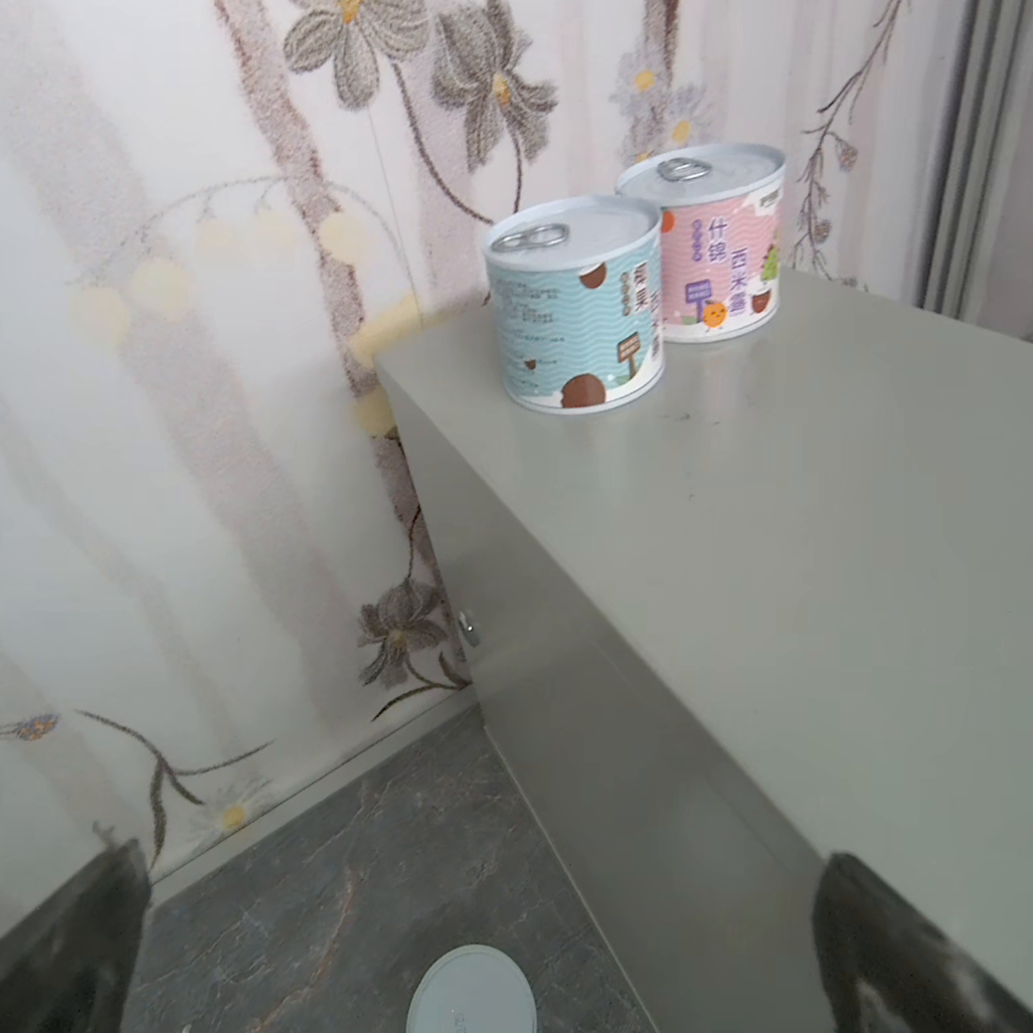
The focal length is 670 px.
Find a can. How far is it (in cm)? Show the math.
Location: (577, 251)
Edges: (495, 308), (659, 300)
Span in the image = sqrt((659 - 495)**2 + (308 - 300)**2) = 164 px
Physical span ~ 6.6 cm
Depth = focal length * physical span / span in the image = 670 * 6.6 / 164 = 27.0 cm
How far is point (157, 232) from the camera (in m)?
0.393
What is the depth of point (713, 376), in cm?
29.1
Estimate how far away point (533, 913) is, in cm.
47.3
